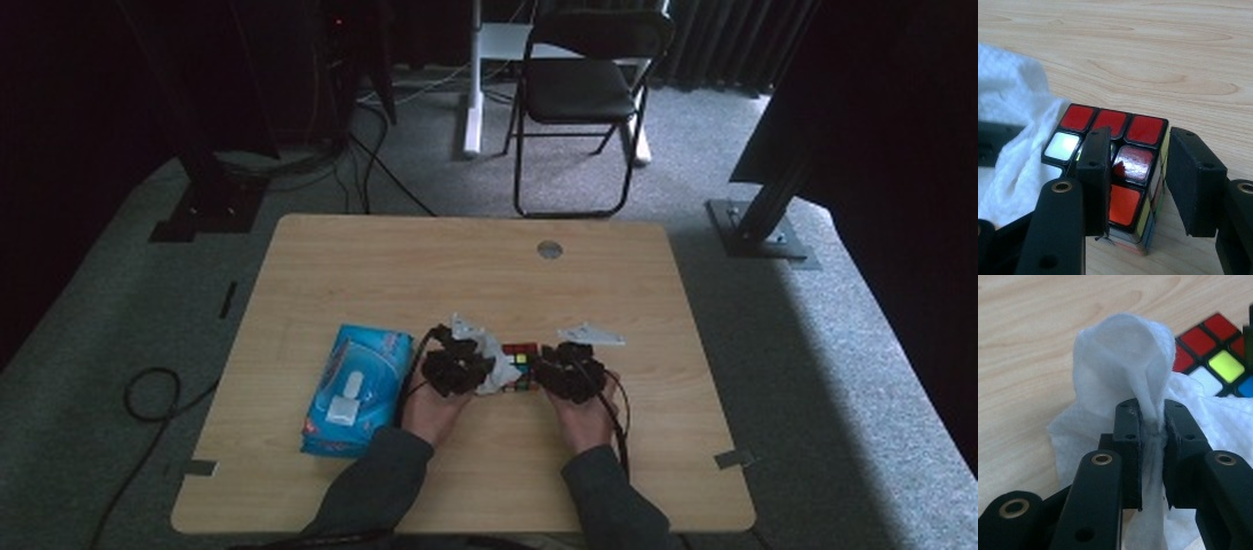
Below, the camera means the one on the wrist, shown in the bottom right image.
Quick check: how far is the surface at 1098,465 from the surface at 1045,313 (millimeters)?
167
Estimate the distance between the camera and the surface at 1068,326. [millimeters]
192
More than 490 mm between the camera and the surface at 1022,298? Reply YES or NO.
NO.
